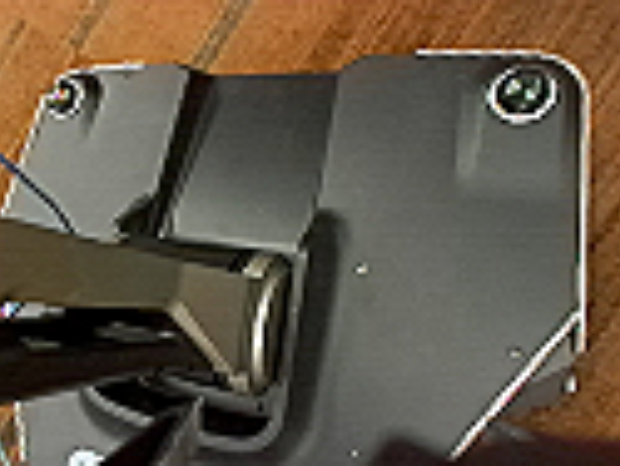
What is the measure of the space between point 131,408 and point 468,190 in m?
0.376

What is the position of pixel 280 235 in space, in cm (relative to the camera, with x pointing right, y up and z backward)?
(-3.2, -0.3, -47.6)

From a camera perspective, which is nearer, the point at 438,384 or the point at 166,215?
the point at 438,384

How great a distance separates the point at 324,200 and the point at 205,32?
60.0cm

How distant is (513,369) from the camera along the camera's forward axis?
14.94 inches

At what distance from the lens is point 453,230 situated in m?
0.419

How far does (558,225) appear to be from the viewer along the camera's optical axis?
40.2 cm

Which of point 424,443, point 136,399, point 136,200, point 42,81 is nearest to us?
point 424,443

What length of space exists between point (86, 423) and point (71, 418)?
0.023m

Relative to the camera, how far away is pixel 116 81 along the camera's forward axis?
570 millimetres

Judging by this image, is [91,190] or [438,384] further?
[91,190]

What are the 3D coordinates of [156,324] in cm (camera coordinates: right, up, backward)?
(-11.1, -6.7, -31.6)

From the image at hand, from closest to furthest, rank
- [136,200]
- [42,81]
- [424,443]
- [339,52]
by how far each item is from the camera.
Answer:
1. [424,443]
2. [136,200]
3. [339,52]
4. [42,81]

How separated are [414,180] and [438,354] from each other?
0.161 metres

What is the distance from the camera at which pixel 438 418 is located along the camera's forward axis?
380 millimetres

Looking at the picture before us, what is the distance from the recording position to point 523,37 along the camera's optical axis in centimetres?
71.2

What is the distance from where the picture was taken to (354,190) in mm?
446

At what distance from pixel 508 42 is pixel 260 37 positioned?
422 mm

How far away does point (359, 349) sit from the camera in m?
0.400

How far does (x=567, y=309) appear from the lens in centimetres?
38.4

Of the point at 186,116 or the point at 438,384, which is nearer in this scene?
the point at 438,384

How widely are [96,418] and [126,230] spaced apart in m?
0.209

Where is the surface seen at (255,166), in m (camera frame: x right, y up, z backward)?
(-0.064, 0.078, -0.519)
